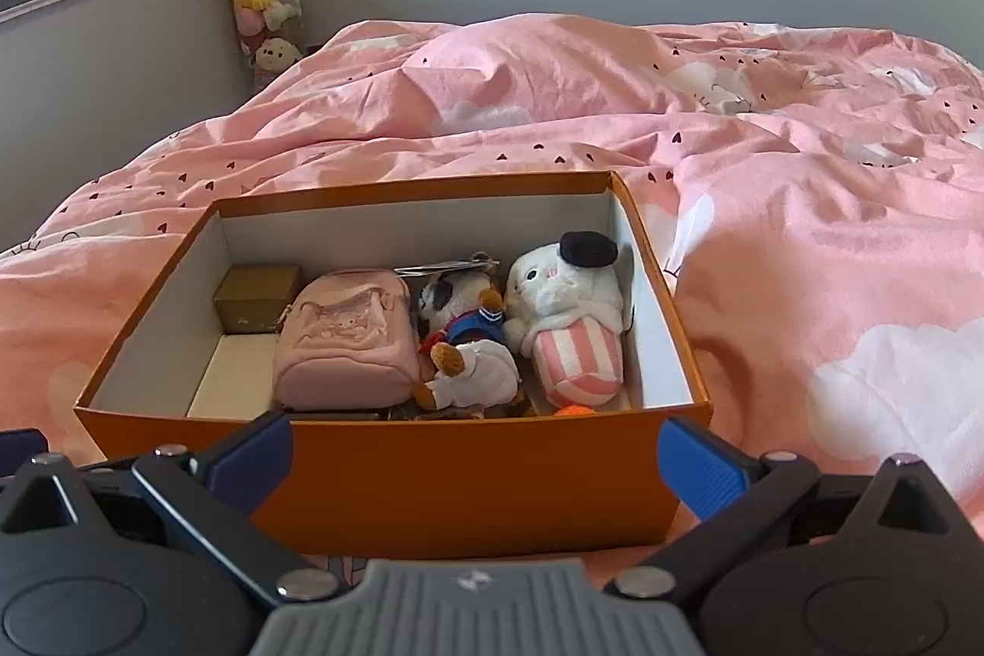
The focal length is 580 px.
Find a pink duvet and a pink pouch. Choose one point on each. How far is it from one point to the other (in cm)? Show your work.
Pink duvet: at (872, 230), depth ≈ 32.0 cm
Pink pouch: at (349, 347), depth ≈ 34.2 cm
Gap across the image ≈ 35.3 cm
Depth gap = 34.2 − 32.0 = 2.2 cm
Distance = √(gap across the image² + depth gap²) = √(35.3² + 2.2²) = 35.4 cm
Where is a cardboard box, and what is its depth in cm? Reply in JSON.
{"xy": [570, 482], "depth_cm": 23.6}
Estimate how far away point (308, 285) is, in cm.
40.8
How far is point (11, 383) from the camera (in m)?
0.270
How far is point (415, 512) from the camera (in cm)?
25.2
